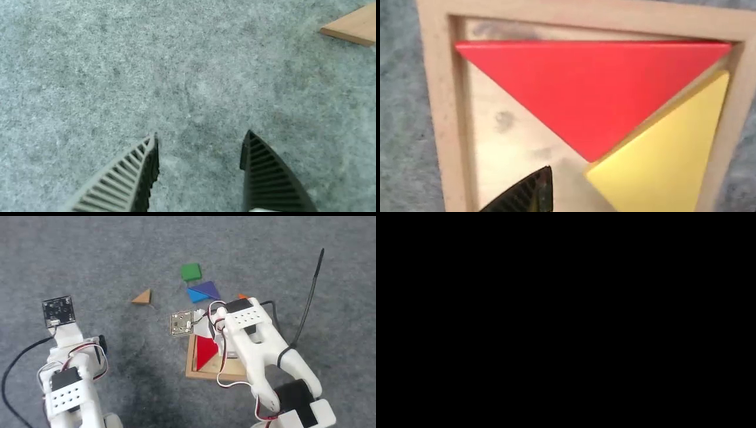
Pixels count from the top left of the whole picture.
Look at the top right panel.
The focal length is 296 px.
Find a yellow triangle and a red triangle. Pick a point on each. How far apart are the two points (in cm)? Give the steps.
Yellow triangle: pixel (667, 171), depth ≈ 13.0 cm
Red triangle: pixel (590, 91), depth ≈ 11.5 cm
Difference in the image plane ≈ 4.7 cm
Depth difference = 13.0 - 11.5 = 1.5 cm
Distance = √(difference in the image plane² + depth difference²) = √(4.7² + 1.5²) = 4.9 cm
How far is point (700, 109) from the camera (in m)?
0.118
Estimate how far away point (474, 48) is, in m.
0.105
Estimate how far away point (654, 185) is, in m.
0.133
